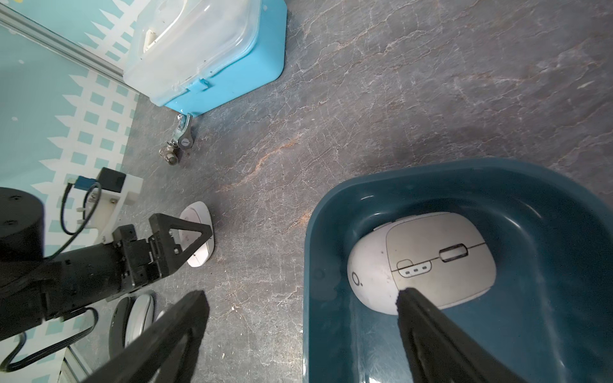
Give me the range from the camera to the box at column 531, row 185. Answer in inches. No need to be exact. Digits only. 5
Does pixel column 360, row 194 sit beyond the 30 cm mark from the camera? No.
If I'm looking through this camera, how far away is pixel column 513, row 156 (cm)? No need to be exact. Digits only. 17
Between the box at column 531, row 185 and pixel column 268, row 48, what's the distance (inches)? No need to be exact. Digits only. 12
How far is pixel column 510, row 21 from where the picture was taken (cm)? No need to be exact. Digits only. 19
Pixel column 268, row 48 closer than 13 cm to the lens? No.
